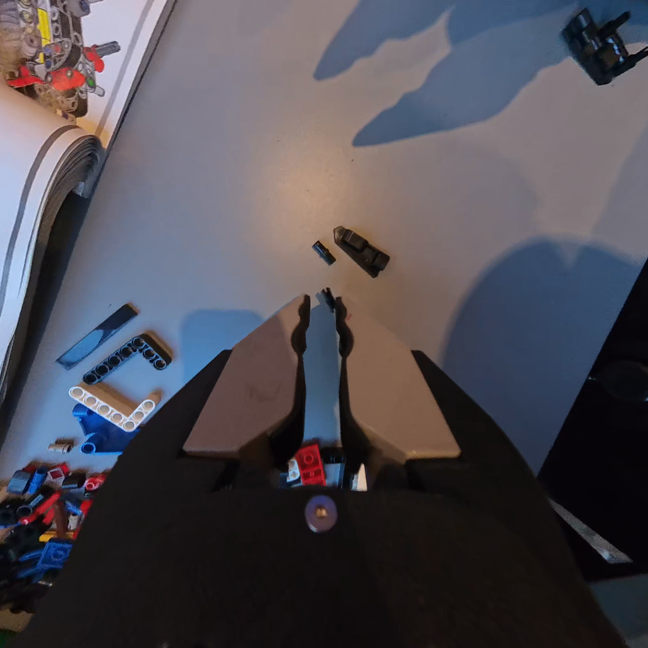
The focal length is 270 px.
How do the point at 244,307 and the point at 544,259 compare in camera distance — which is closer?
the point at 244,307

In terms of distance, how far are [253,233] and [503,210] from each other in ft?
0.544

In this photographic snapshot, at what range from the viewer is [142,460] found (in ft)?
0.204

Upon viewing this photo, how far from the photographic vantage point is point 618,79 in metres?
0.180

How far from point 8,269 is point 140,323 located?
0.180ft

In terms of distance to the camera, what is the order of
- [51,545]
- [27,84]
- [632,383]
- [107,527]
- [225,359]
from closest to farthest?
[107,527]
[225,359]
[27,84]
[51,545]
[632,383]

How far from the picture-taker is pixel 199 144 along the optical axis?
0.144 meters

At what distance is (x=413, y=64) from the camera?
0.513ft

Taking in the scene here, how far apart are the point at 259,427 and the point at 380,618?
4.2 cm

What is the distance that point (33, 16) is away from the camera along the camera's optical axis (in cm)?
12.0

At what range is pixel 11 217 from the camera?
0.114 m

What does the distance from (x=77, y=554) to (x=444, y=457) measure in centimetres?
7.4

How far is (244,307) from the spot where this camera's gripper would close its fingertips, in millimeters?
50

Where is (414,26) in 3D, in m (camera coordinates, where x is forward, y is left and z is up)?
(0.152, -0.051, 0.167)

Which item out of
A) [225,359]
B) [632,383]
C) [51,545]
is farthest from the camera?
[632,383]

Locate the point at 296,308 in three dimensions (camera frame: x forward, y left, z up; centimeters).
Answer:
(11.8, 1.2, 0.7)

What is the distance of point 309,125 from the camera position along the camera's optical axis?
153mm

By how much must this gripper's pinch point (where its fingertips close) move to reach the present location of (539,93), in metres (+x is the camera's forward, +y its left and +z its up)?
(0.021, -0.138, 0.131)

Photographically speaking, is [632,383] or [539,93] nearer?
[539,93]

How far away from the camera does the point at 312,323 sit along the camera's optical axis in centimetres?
17.5

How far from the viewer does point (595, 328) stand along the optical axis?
21.7cm

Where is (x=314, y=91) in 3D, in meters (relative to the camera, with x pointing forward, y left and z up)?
(0.150, 0.005, 0.128)

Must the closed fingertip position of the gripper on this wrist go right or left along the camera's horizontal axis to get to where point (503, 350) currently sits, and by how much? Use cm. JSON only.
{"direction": "right", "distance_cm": 13.6}

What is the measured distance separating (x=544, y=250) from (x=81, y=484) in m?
0.338

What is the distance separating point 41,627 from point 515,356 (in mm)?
254

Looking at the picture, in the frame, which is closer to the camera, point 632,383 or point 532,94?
point 532,94

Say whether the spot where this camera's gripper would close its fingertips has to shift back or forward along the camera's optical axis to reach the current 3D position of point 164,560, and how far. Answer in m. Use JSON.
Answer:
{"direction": "back", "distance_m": 0.108}
